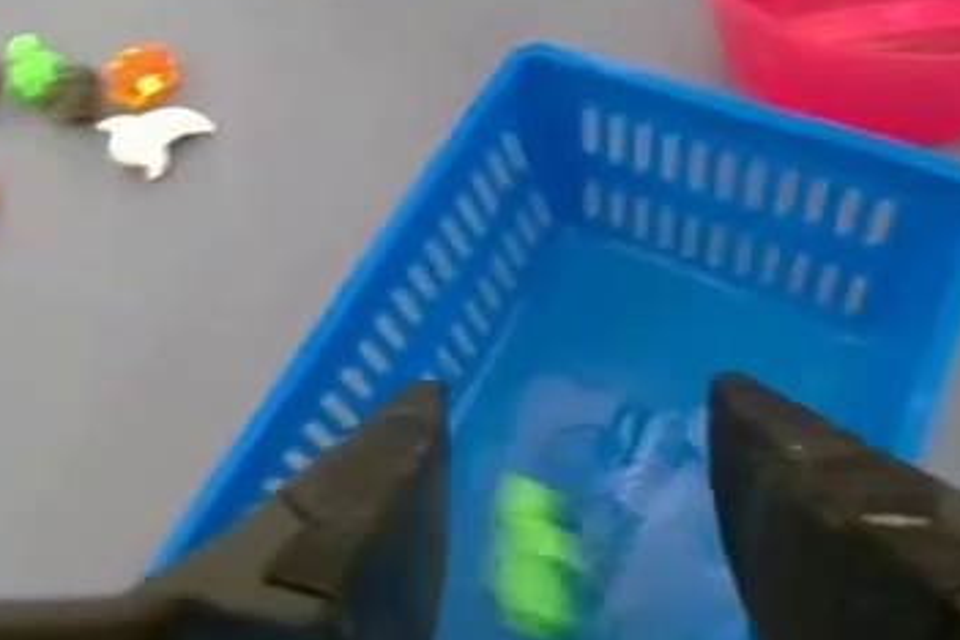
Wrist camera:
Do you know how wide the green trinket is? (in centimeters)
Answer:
2.1 centimetres.
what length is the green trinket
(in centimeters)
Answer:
3.6 centimetres.
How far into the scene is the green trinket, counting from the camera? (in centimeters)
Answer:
19.7 centimetres.
